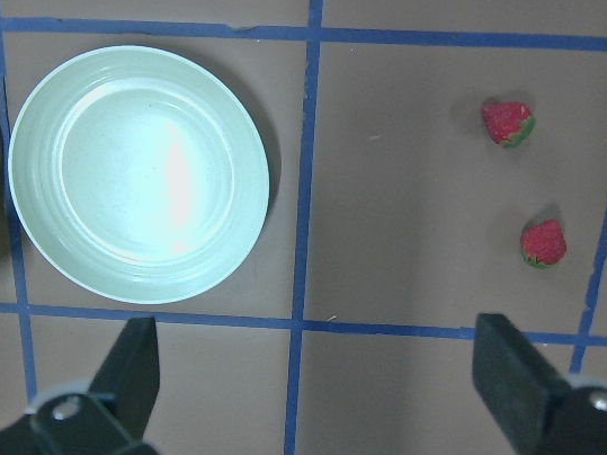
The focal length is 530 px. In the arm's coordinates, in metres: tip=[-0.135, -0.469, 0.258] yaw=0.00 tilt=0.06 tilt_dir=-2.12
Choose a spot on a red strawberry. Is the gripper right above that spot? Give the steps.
Red strawberry: pixel (509, 121)
Spot straight below the gripper: (310, 163)
Gap right in the picture ≈ 0.137 m
Gap up in the picture ≈ 0.034 m
Picture right, in the arm's axes = (cos(yaw), sin(yaw)) = (cos(0.00), sin(0.00)) = (1.000, 0.000)
Picture up, in the arm's axes = (-sin(yaw), cos(yaw)) = (0.000, 1.000)
Move = gap right × picture right + gap up × picture up = 0.137 × (1.000, 0.000) + 0.034 × (0.000, 1.000) = (0.137, 0.034) m
Target = tip + move = (-0.135, -0.469) + (0.137, 0.034) = (0.002, -0.435) m
Distance to move = √(0.137² + 0.034²) = 0.141 m
Lined up (within 0.02 m)? 0.141 ≥ 0.02, so no
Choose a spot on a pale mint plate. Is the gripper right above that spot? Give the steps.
Pale mint plate: pixel (139, 167)
Spot straight below the gripper: (310, 163)
Gap right in the picture ≈ -0.132 m
Gap up in the picture ≈ 0.000 m
Picture right, in the arm's axes = (cos(yaw), sin(yaw)) = (cos(0.00), sin(0.00)) = (1.000, 0.000)
Picture up, in the arm's axes = (-sin(yaw), cos(yaw)) = (0.000, 1.000)
Move = gap right × picture right + gap up × picture up = -0.132 × (1.000, 0.000) + 0.000 × (0.000, 1.000) = (-0.132, 0.000) m
Target = tip + move = (-0.135, -0.469) + (-0.132, 0.000) = (-0.267, -0.469) m
Distance to move = √((-0.132)² + 0.000²) = 0.132 m
Lined up (within 0.02 m)? 0.132 ≥ 0.02, so no
